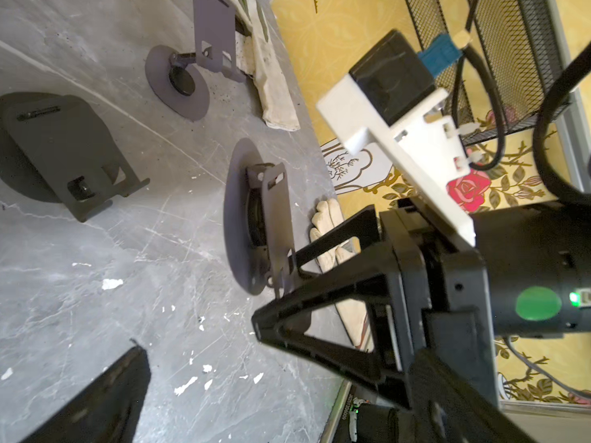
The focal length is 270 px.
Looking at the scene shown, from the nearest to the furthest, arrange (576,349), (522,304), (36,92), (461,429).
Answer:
(461,429) → (522,304) → (36,92) → (576,349)

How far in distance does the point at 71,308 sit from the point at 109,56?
217 millimetres

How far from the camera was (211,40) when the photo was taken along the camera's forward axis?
0.264m

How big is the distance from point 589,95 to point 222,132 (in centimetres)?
58.2

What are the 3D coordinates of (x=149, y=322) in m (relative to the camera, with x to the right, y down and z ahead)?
(-0.125, 0.080, 0.224)

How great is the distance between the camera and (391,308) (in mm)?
118

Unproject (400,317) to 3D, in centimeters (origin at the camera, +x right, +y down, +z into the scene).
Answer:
(4.2, 3.6, 11.4)

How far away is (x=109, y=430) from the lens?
0.080 meters

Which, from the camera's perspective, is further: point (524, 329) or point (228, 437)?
point (228, 437)

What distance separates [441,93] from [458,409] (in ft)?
0.366

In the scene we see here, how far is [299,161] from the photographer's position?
511 mm

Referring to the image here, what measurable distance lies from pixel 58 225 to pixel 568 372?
877 millimetres

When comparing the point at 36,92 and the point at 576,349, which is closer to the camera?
the point at 36,92

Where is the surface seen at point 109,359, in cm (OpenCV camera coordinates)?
(-13.9, 9.6, 19.4)

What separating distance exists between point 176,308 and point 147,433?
87 mm

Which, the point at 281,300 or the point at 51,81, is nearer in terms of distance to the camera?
the point at 281,300

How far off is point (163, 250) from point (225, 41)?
0.218 metres

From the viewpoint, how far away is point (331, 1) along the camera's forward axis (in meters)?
0.564

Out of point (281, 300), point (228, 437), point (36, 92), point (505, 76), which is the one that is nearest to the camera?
point (281, 300)

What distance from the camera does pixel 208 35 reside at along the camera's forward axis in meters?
0.260

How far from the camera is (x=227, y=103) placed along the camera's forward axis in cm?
37.4

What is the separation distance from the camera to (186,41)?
331mm

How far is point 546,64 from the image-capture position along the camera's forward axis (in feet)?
1.395
